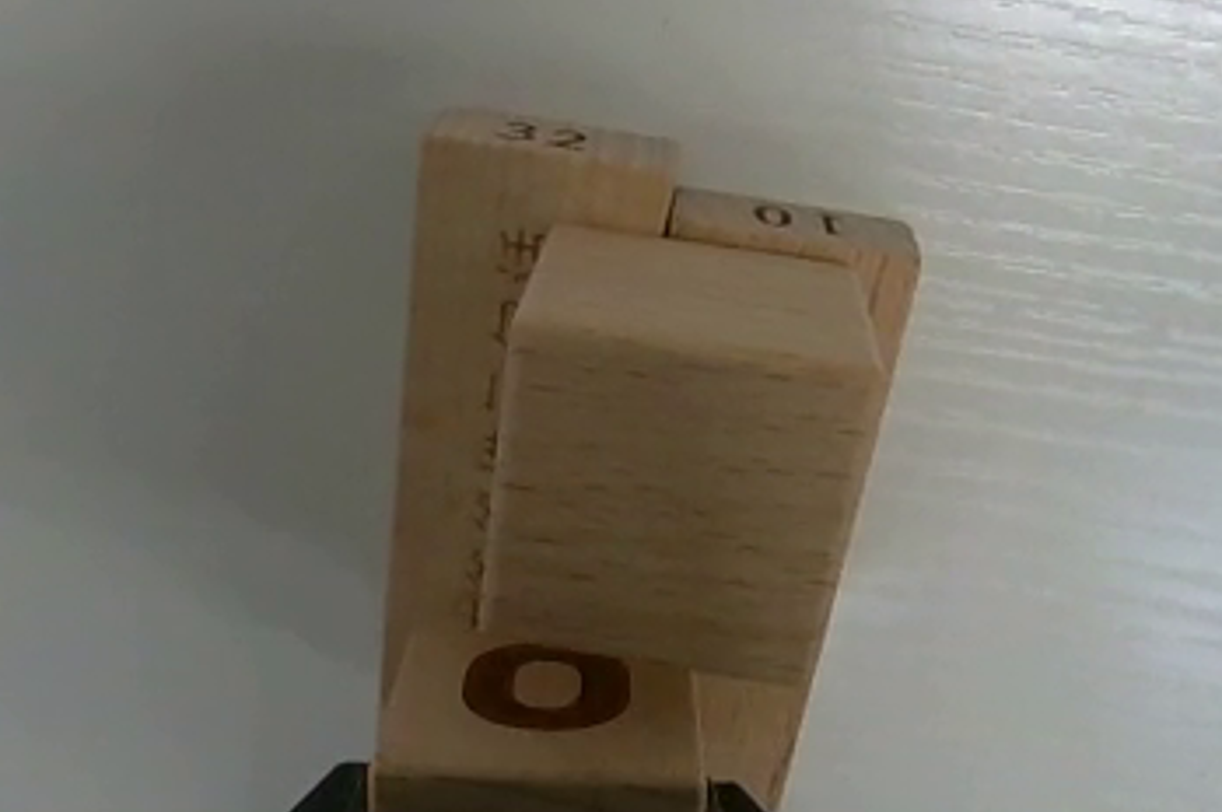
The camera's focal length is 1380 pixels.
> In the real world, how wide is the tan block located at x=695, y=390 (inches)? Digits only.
1.1
